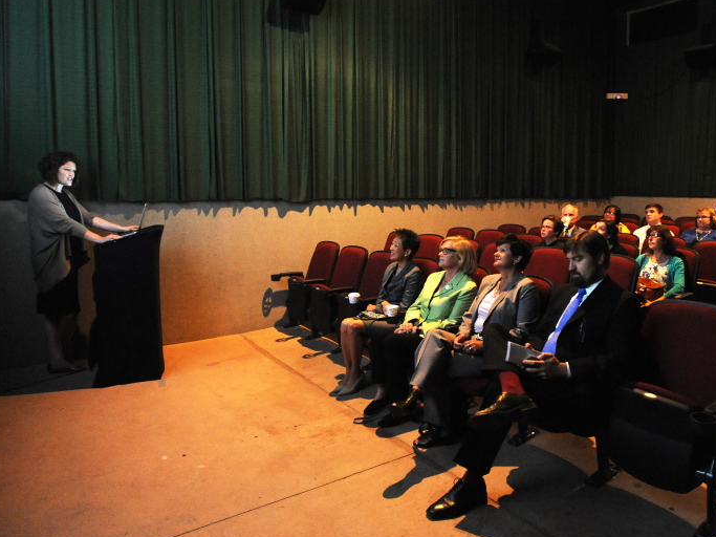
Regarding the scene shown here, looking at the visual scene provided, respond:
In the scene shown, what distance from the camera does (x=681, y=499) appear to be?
2.21 meters

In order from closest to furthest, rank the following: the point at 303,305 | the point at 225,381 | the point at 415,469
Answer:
1. the point at 415,469
2. the point at 225,381
3. the point at 303,305

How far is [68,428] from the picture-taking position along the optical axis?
321cm

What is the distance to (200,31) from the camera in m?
5.12

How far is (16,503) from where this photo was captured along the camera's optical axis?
240 centimetres

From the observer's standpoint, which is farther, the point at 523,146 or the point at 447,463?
the point at 523,146

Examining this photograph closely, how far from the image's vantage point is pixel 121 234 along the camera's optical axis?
4.35 metres

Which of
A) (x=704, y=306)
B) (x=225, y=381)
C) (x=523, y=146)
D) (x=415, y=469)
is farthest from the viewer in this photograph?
(x=523, y=146)

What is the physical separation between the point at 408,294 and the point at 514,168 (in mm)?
4838

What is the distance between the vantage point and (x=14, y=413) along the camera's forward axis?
347 centimetres

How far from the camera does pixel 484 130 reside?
7.36 metres

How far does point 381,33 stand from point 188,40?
227cm

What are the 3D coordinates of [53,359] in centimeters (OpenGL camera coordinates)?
(-234, -70, -428)

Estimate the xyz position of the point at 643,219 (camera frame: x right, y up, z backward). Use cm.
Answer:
(418, 71, -779)

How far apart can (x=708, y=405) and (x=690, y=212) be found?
749 centimetres

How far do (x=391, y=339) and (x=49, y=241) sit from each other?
272 centimetres

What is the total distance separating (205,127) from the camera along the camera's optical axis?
204 inches

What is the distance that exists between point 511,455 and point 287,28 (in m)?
4.69

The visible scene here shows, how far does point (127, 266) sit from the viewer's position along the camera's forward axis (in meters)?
3.83

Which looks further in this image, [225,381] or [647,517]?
[225,381]

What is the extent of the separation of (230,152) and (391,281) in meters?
2.44

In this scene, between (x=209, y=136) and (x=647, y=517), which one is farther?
(x=209, y=136)

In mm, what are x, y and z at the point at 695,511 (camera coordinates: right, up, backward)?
(1366, -981, -2121)
